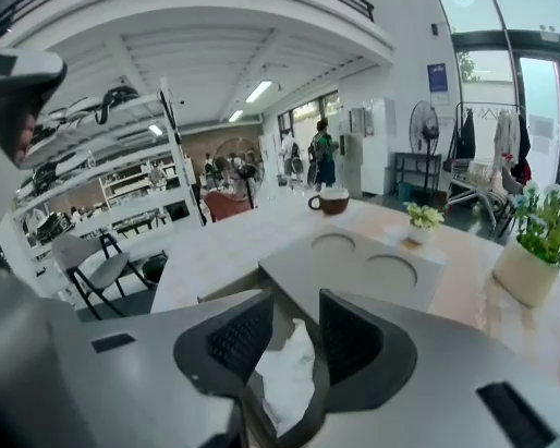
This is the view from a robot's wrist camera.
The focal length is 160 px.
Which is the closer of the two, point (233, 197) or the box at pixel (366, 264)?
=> The box at pixel (366, 264).
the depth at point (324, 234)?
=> 0.31m.
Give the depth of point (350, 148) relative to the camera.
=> 2.86m.
